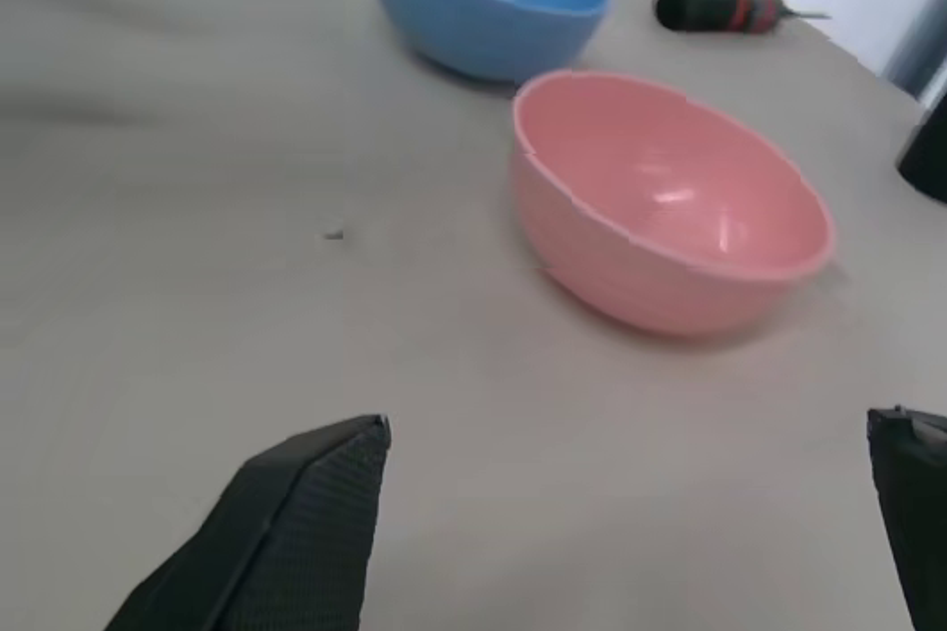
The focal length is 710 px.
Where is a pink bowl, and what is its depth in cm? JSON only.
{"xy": [656, 206], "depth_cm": 33.9}
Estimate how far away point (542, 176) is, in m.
0.239
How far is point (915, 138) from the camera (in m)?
0.489
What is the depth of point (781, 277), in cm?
24.1
